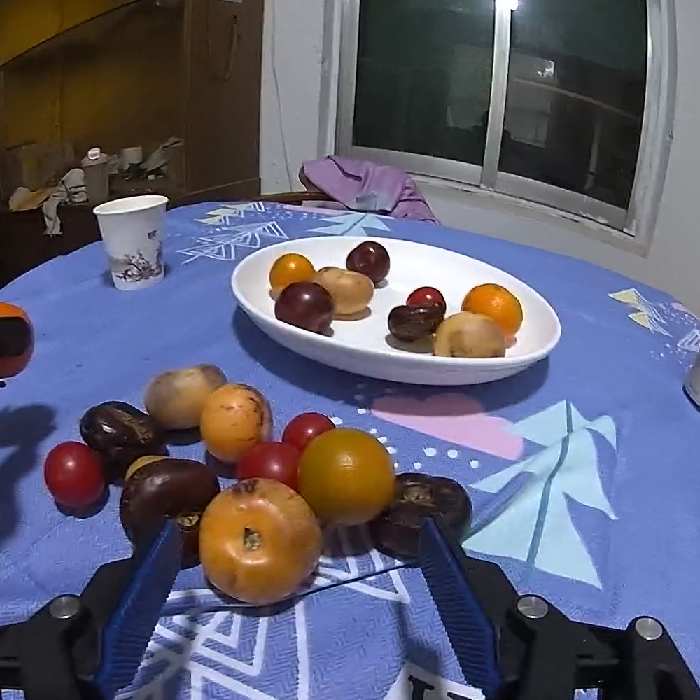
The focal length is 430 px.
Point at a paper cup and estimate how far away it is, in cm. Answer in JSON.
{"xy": [131, 225], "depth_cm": 34.5}
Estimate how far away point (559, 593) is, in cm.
14.9
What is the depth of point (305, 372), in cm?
27.7
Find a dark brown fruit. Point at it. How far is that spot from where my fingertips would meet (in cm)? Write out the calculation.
Where the fingertips would meet: at (306, 530), depth: about 12.9 cm
Dark brown fruit: at (306, 304), depth: about 27.1 cm
Ahead = object depth - fingertip depth = 27.1 - 12.9 = 14.2 cm
Right of the fingertips: about 0.1 cm
Down from the fingertips: about -10.5 cm
Total distance = sqrt(ahead^2 + right^2 + down^2) = sqrt(14.2^2 + 0.1^2 + (-10.5)^2) = 17.7 cm
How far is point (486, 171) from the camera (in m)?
1.209
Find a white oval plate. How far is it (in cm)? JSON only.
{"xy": [368, 358], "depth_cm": 22.7}
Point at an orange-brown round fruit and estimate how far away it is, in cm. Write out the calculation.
Position in the image: (259, 535)
Edge pixels: (224, 491), (292, 593)
Size in the image = sqrt((292 - 224)^2 + (593 - 491)^2) = 123 px
Real size: about 4.2 cm
Depth = focal length * real size / size in the image = 430 * 4.2 / 123 = 14.7 cm
